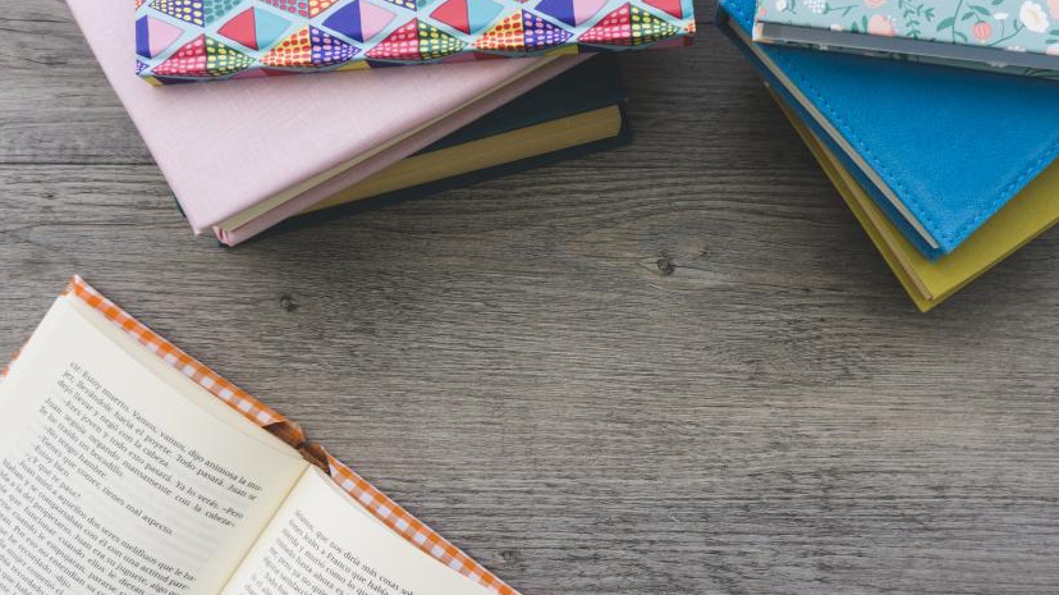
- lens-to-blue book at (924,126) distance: 53cm.
